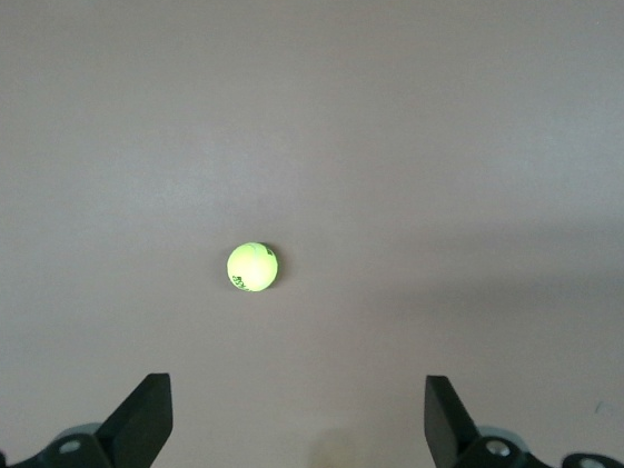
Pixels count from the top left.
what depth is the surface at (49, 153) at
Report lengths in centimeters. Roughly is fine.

65 centimeters.

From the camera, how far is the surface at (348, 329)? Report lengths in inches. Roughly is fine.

25 inches.

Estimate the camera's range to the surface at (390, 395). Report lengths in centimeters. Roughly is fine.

64 centimeters.

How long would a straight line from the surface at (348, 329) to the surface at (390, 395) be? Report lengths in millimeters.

119 millimeters.

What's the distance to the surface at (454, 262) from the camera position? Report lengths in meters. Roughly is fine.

0.62 meters.

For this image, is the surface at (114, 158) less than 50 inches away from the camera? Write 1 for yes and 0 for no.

1

